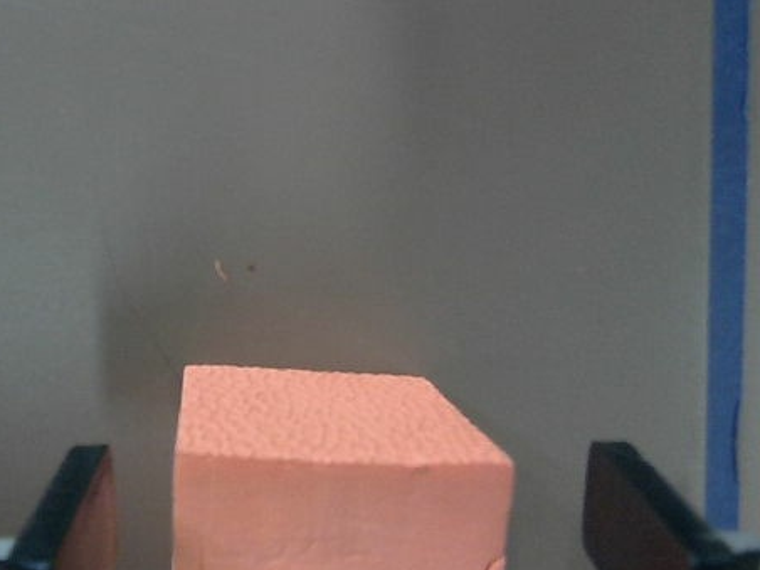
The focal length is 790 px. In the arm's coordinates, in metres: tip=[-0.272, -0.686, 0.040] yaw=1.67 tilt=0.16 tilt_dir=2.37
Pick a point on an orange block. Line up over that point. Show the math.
Orange block: pixel (342, 501)
Spot straight below the gripper: (347, 467)
Error right in the picture ≈ -0.006 m
Error up in the picture ≈ 0.003 m
Picture right, in the arm's axes = (cos(yaw), sin(yaw)) = (cos(1.67), sin(1.67)) = (-0.099, 0.995)
Picture up, in the arm's axes = (-sin(yaw), cos(yaw)) = (-0.995, -0.099)
Move = error right × picture right + error up × picture up = -0.006 × (-0.099, 0.995) + 0.003 × (-0.995, -0.099) = (-0.002, -0.006) m
New position = tip + move = (-0.272, -0.686) + (-0.002, -0.006) = (-0.274, -0.692) m
Length of the move = √((-0.002)² + (-0.006)²) = 0.006 m
Lined up already (within 0.02 m)? 0.006 < 0.02, so yes
